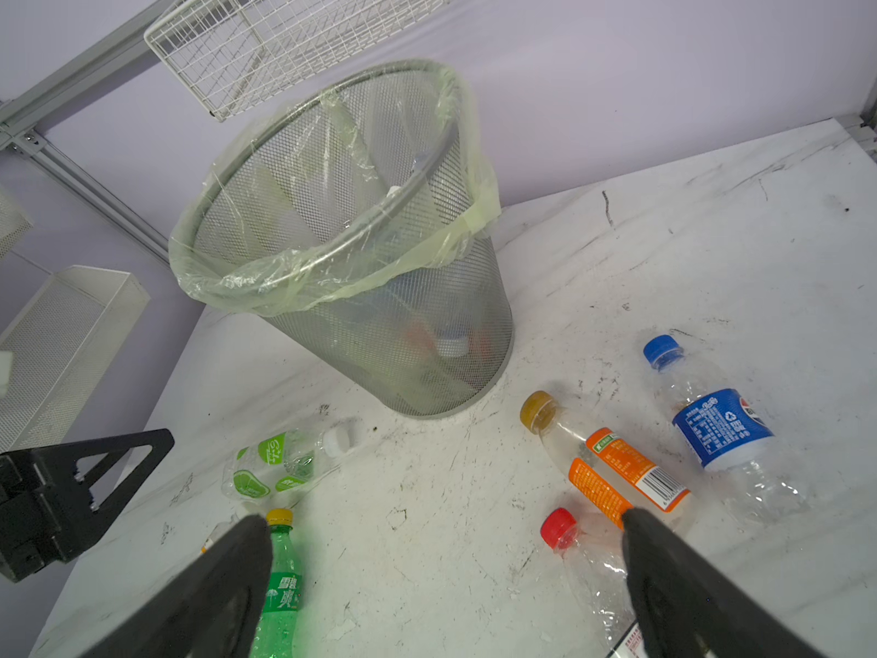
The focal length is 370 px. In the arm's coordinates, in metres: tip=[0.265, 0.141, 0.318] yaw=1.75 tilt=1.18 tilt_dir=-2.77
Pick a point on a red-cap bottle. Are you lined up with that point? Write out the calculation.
Red-cap bottle: at (576, 542)
Spot straight below the gripper: (585, 597)
Offset right in the image: about 0.004 m
Offset up in the image: about 0.035 m
Image right, in the arm's axes = (cos(yaw), sin(yaw)) = (cos(1.75), sin(1.75)) = (-0.178, 0.984)
Image up, in the arm's axes = (-sin(yaw), cos(yaw)) = (-0.984, -0.178)
Move = offset right * image right + offset up * image up = 0.004 * (-0.178, 0.984) + 0.035 * (-0.984, -0.178) = (-0.035, -0.002) m
New position = tip + move = (0.265, 0.141) + (-0.035, -0.002) = (0.230, 0.139) m
Distance to move = sqrt((-0.035)^2 + (-0.002)^2) = 0.035 m
Lined up (within 0.02 m)? 0.035 >= 0.02, so no
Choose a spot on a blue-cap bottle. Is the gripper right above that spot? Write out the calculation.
Blue-cap bottle: at (719, 434)
Spot straight below the gripper: (585, 597)
Offset right in the image: about 0.131 m
Offset up in the image: about 0.093 m
Image right, in the arm's axes = (cos(yaw), sin(yaw)) = (cos(1.75), sin(1.75)) = (-0.178, 0.984)
Image up, in the arm's axes = (-sin(yaw), cos(yaw)) = (-0.984, -0.178)
Move = offset right * image right + offset up * image up = 0.131 * (-0.178, 0.984) + 0.093 * (-0.984, -0.178) = (-0.115, 0.112) m
New position = tip + move = (0.265, 0.141) + (-0.115, 0.112) = (0.150, 0.253) m
Distance to move = sqrt((-0.115)^2 + 0.112^2) = 0.161 m
Lined up (within 0.02 m)? 0.161 >= 0.02, so no
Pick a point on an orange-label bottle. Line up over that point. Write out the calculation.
Orange-label bottle: at (610, 461)
Spot straight below the gripper: (585, 597)
Offset right in the image: about 0.047 m
Offset up in the image: about 0.083 m
Image right, in the arm's axes = (cos(yaw), sin(yaw)) = (cos(1.75), sin(1.75)) = (-0.178, 0.984)
Image up, in the arm's axes = (-sin(yaw), cos(yaw)) = (-0.984, -0.178)
Move = offset right * image right + offset up * image up = 0.047 * (-0.178, 0.984) + 0.083 * (-0.984, -0.178) = (-0.090, 0.031) m
New position = tip + move = (0.265, 0.141) + (-0.090, 0.031) = (0.175, 0.172) m
Distance to move = sqrt((-0.090)^2 + 0.031^2) = 0.095 m
Lined up already (within 0.02 m)? 0.095 >= 0.02, so no
